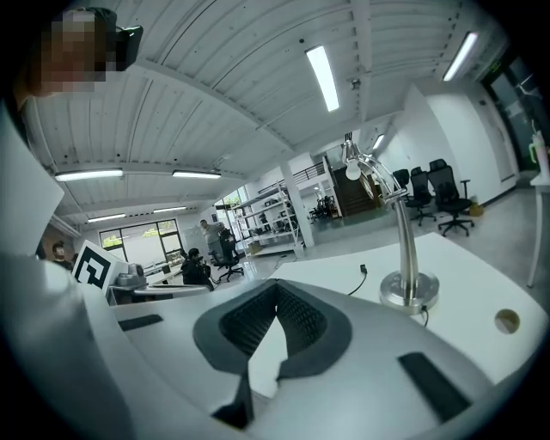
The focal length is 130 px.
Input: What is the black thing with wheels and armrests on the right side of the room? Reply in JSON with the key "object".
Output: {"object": "office chair"}
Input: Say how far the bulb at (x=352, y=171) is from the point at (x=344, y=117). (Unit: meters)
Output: 3.34 metres
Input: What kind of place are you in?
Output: An open office or workshop.
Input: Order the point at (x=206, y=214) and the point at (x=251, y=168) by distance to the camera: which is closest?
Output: The point at (x=251, y=168)
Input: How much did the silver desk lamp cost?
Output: Can't tell from the photo.
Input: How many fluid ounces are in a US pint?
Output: There are 16 US fluid ounces in a US pint.
